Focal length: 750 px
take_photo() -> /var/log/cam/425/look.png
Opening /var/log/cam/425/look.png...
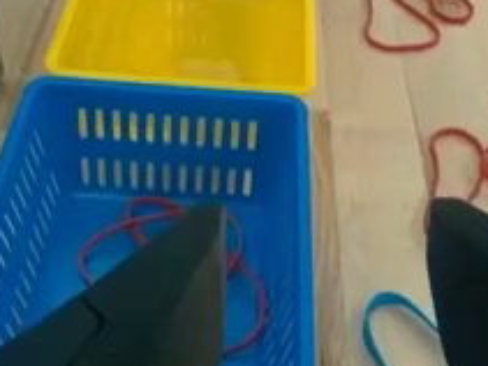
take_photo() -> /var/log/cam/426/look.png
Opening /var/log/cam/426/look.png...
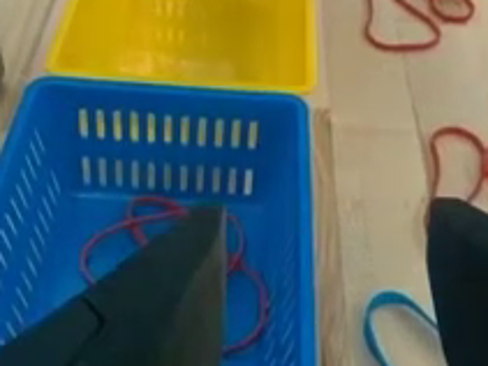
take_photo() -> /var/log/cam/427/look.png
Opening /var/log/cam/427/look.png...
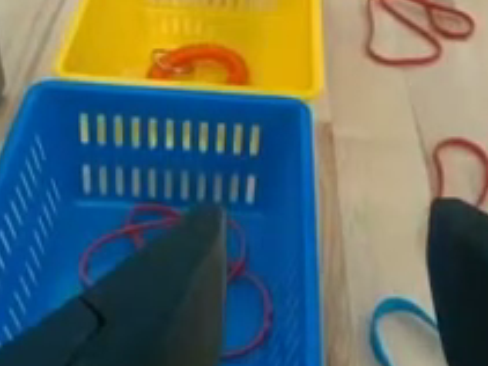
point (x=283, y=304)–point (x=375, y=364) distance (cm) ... 5
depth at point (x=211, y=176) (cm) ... 32
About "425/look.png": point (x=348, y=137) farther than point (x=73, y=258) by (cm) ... 6
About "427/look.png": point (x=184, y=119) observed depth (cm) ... 31
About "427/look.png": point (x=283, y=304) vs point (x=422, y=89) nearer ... point (x=283, y=304)
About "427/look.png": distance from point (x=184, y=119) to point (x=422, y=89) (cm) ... 16
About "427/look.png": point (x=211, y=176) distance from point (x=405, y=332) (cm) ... 10
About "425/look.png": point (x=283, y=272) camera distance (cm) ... 28
